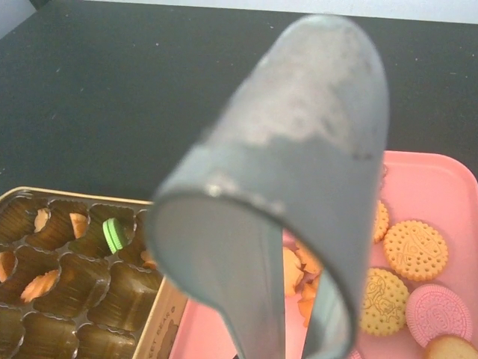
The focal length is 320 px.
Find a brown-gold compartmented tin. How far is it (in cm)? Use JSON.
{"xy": [106, 314], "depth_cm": 22.6}
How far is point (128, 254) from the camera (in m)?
0.24
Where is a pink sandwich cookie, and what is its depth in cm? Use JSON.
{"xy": [436, 312], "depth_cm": 21.9}
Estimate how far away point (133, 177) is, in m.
0.34
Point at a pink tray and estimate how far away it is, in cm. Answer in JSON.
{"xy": [429, 192], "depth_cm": 28.2}
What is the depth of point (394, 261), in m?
0.24
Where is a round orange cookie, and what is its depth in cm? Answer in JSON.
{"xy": [414, 244], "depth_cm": 24.7}
